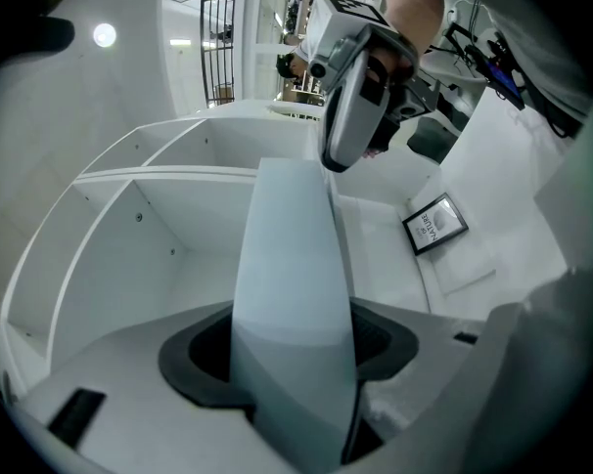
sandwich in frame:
No
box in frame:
Yes
